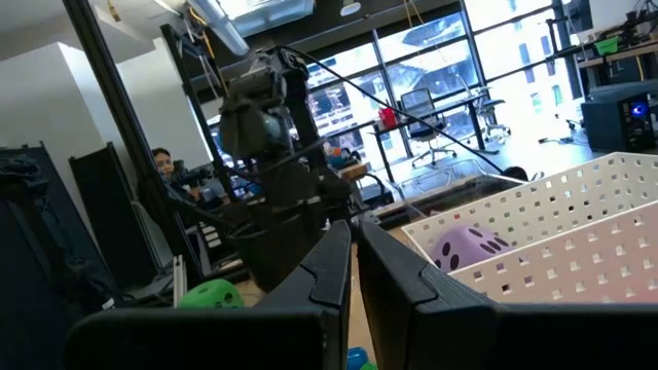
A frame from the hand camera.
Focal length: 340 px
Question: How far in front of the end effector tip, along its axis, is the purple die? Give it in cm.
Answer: 20.7cm

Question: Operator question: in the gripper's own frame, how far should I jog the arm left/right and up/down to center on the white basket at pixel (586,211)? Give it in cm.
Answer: Right: 31.2cm / down: 12.2cm

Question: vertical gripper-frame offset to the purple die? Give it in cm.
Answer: Down: 12.5cm

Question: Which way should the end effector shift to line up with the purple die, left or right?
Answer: Right

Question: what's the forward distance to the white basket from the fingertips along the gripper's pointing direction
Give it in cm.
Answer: 28.3cm

